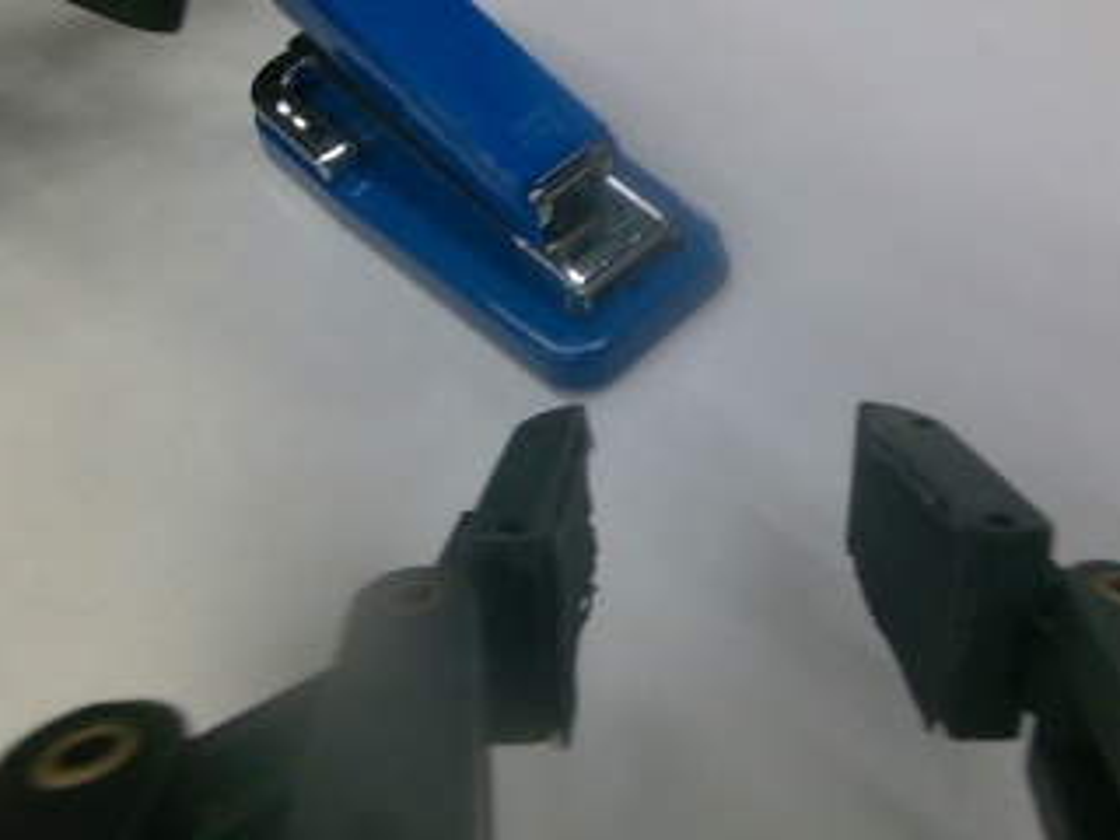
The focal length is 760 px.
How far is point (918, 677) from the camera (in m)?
0.083
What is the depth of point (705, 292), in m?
0.157
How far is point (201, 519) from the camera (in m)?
0.148
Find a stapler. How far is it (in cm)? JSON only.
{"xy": [421, 120], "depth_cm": 14.9}
